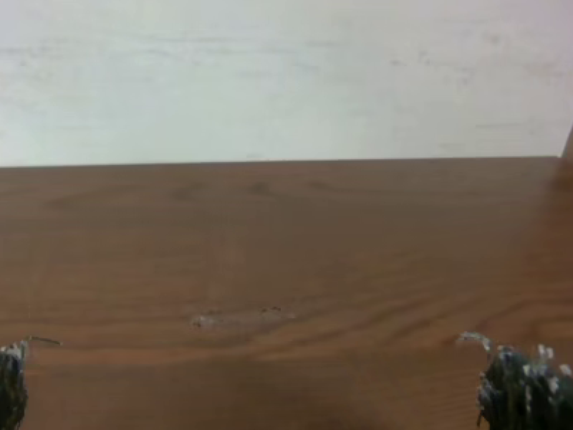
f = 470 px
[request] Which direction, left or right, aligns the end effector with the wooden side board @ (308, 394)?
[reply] For alignment with the wooden side board @ (308, 394), the direction of travel is right.
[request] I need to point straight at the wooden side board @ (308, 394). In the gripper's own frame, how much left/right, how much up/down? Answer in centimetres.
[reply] Aligning the claw with the wooden side board @ (308, 394) in gripper coordinates takes 4.3 cm to the right and 15.3 cm down.
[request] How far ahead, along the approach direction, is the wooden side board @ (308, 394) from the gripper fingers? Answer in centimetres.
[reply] The fingertips would draw level with the wooden side board @ (308, 394) after a forward move of 16.1 cm.
